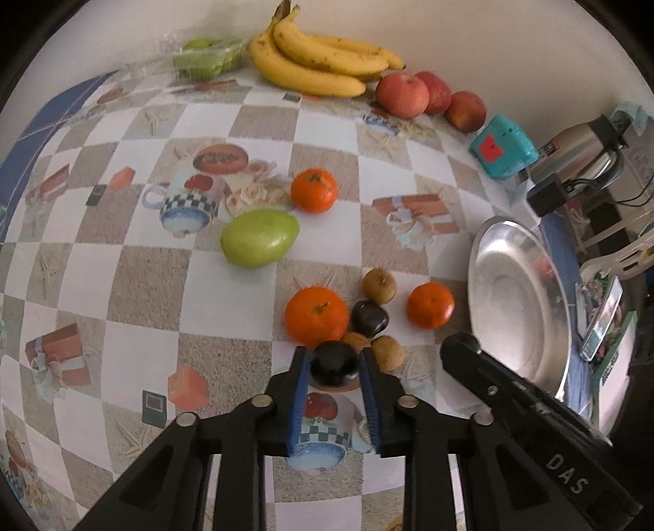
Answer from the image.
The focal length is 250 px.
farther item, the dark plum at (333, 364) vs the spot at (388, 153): spot at (388, 153)
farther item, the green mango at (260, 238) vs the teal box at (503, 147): teal box
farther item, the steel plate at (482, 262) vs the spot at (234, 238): steel plate at (482, 262)
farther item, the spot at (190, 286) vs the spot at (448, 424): spot at (190, 286)
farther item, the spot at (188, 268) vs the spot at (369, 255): spot at (369, 255)
